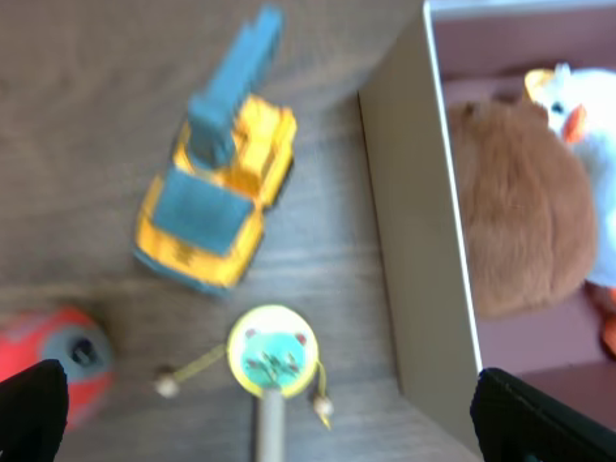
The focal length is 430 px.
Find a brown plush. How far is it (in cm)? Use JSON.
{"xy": [522, 178], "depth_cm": 18.4}
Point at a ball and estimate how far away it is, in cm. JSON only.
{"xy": [60, 336], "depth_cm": 19.3}
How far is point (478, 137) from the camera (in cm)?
18.7
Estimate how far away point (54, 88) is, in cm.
24.7
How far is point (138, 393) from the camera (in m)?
0.24
